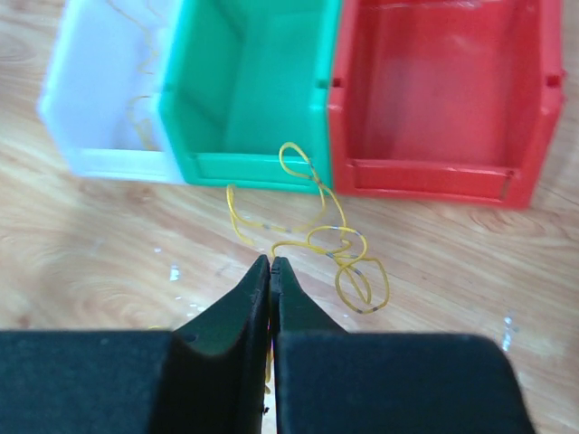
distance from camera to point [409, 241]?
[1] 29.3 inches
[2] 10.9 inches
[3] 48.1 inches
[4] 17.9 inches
2

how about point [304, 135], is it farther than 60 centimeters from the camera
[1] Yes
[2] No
2

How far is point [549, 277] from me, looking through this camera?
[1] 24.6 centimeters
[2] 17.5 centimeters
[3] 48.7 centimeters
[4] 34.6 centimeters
1

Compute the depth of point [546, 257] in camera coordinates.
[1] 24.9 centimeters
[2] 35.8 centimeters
1

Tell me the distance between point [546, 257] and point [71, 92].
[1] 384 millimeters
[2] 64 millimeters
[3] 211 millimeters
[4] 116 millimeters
1

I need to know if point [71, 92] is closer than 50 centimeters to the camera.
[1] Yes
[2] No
1

